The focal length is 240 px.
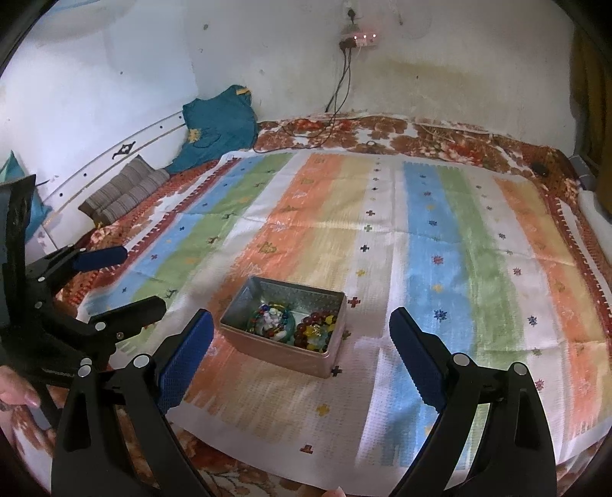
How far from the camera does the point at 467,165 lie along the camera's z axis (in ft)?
2.121

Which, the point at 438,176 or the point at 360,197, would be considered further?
the point at 438,176

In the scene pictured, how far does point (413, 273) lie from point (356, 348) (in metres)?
0.170

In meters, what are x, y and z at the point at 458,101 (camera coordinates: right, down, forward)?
(0.667, -0.650, 0.706)

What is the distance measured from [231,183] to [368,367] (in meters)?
0.666

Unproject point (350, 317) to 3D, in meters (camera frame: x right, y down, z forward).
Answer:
(0.065, 0.097, 0.328)

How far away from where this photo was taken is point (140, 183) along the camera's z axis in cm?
76.3

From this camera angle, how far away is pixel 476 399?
4.9 centimetres

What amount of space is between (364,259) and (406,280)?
3.33 inches

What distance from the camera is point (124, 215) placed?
2.199 feet

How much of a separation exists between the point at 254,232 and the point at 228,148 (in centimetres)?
62.5

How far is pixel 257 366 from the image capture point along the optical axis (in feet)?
0.924

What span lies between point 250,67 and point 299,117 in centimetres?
41.0

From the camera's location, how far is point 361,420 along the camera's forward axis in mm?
208

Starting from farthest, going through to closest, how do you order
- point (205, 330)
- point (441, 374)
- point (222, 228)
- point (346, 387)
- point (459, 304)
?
point (222, 228) > point (459, 304) > point (346, 387) > point (205, 330) > point (441, 374)

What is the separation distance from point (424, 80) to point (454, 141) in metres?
0.309

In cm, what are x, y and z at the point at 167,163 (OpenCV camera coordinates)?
(-70.6, -44.4, 99.6)

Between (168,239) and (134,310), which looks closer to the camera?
(134,310)

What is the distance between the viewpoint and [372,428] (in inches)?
7.80

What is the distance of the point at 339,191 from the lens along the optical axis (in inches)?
23.06

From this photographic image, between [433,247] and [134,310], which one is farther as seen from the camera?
[433,247]

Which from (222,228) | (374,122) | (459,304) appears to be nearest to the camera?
(459,304)

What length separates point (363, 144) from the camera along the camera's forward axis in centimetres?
81.0
